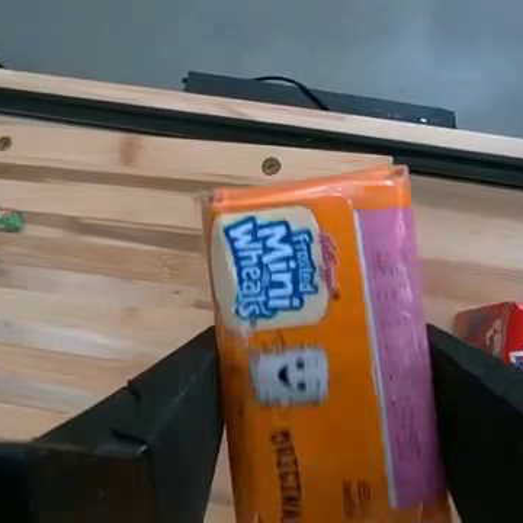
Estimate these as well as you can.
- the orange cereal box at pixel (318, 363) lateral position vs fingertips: 0.4cm left
